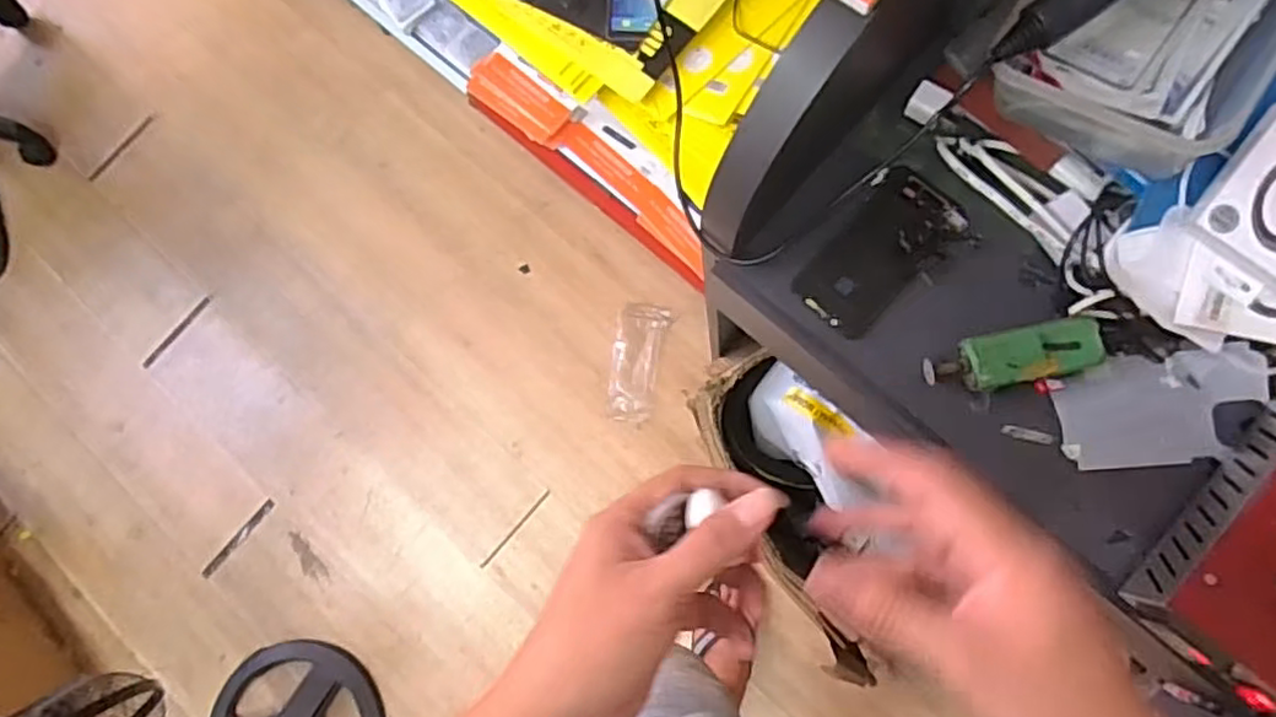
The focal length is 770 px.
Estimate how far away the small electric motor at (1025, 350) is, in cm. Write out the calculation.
Endpoints: (923, 377), (1103, 340)
Physical span ~ 14.3 cm
Span in the image = sqrt((1103 - 923)**2 + (377 - 340)**2) = 184 px
Distance = focal length * physical span / span in the image = 770 * 14.3 / 184 = 59.8 cm
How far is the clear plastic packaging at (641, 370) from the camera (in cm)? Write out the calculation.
Endpoints: (650, 303), (620, 420)
Physical span ~ 22.4 cm
Span in the image = sqrt((650 - 620)**2 + (420 - 303)**2) = 121 px
Distance = focal length * physical span / span in the image = 770 * 22.4 / 121 = 142.5 cm
